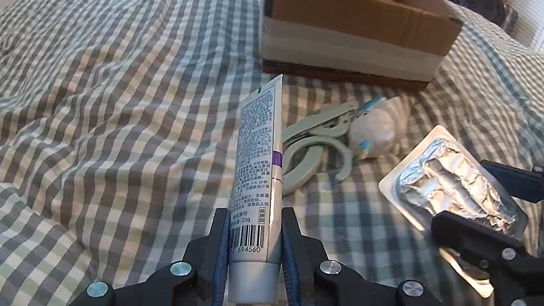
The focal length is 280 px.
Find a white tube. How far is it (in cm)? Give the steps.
Pixel: (257, 172)
Edges: (232, 189), (281, 190)
Size in pixels = √((281 − 232)² + (190 − 189)²) = 49 px
Actual size ≈ 2.1 cm
Depth = focal length × actual size ÷ size in pixels = 280 × 2.1 ÷ 49 = 12.0 cm
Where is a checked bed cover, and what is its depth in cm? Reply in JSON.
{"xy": [85, 91], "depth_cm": 24.3}
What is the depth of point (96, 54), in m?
0.266
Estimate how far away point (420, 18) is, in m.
0.207
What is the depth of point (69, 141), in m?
0.211
